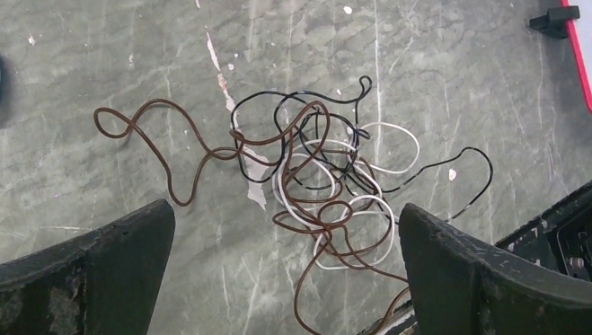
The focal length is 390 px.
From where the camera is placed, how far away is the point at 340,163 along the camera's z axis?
27.5 cm

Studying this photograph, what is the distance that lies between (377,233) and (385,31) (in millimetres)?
161

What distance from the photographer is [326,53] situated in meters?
0.282

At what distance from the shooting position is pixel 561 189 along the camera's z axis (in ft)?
1.315

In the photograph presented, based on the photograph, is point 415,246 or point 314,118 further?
point 314,118

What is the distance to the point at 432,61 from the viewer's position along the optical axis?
0.333 meters

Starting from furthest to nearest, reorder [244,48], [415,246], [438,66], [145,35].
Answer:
[438,66], [244,48], [145,35], [415,246]

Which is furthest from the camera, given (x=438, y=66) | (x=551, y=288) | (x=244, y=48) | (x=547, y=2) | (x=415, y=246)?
(x=547, y=2)

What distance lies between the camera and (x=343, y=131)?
0.280 m

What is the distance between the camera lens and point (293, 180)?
25.6 cm

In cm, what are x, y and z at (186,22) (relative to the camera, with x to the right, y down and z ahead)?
(-6.7, -8.9, 23.6)

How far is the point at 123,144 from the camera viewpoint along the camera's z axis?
0.692 feet

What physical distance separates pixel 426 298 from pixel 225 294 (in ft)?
0.459

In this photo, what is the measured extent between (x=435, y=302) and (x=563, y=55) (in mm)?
458

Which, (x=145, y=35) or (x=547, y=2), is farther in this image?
(x=547, y=2)

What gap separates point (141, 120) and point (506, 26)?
37.1 cm

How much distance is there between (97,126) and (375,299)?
21.0 cm

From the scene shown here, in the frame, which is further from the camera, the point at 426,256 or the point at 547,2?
the point at 547,2

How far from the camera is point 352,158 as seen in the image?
0.917ft

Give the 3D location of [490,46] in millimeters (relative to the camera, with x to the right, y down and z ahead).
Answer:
(191, -119, 376)

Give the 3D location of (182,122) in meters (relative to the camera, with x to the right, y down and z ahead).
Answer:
(-0.066, -0.026, 0.228)

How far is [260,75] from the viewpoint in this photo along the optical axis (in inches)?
10.05

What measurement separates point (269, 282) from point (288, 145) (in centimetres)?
8.8
